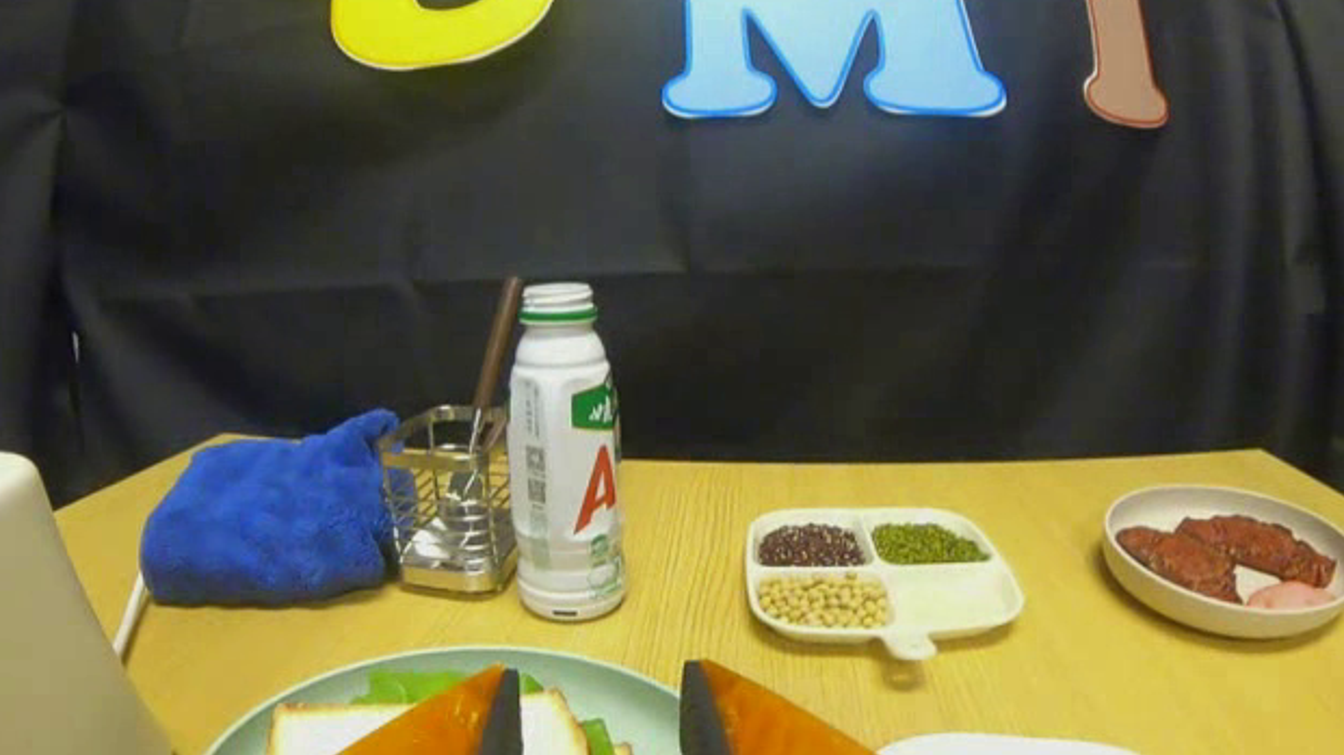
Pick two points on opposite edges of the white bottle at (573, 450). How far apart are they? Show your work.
Actual span ≈ 5.6 cm
Edges: (510, 453), (618, 449)
Span in the image = √((618 - 510)² + (453 - 449)²) = 108 px
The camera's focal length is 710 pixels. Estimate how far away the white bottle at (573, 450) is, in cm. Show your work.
Distance = focal length · actual span / span in the image = 710 · 5.6 / 108 = 36.8 cm
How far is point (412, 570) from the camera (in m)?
0.414
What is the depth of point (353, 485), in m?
0.425
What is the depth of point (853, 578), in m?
0.385
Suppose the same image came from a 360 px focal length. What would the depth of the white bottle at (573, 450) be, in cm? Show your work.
Distance = focal length · actual span / span in the image = 360 · 5.6 / 108 = 18.7 cm
